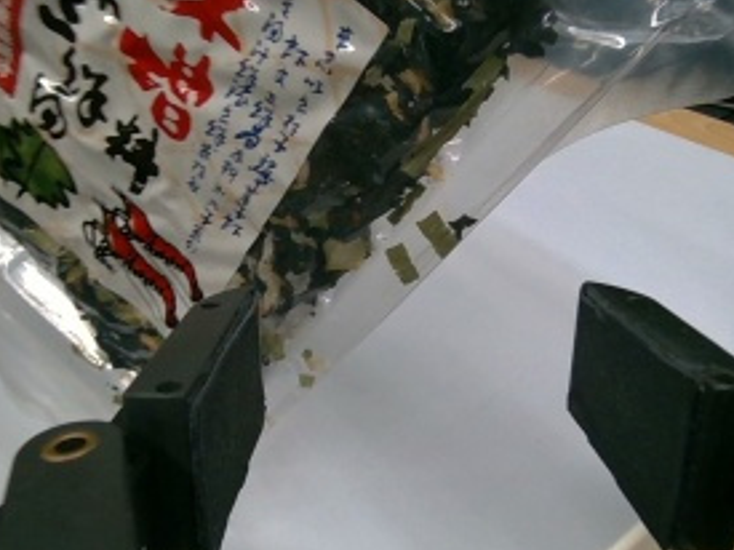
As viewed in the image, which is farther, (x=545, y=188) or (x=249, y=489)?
(x=545, y=188)

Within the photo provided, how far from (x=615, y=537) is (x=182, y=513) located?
0.594 ft

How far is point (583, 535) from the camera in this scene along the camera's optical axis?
0.201m

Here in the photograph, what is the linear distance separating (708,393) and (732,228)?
0.302m

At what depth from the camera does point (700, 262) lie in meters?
0.300

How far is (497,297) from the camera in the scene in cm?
29.5

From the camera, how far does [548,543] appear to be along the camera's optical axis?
0.200 metres

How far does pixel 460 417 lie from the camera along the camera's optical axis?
0.797ft

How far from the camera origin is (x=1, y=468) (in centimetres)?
25.0

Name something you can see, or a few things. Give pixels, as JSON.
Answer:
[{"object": "bag", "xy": [209, 113]}]

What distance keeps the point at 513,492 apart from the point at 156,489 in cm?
17.5

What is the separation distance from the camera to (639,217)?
1.092 feet

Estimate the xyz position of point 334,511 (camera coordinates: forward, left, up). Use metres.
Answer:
(0.220, 0.012, -0.090)

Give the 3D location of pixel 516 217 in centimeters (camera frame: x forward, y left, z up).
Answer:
(34.2, -8.8, 3.4)

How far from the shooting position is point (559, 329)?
275mm

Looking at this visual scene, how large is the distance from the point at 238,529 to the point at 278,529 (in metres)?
0.016

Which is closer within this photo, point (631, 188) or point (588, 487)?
point (588, 487)
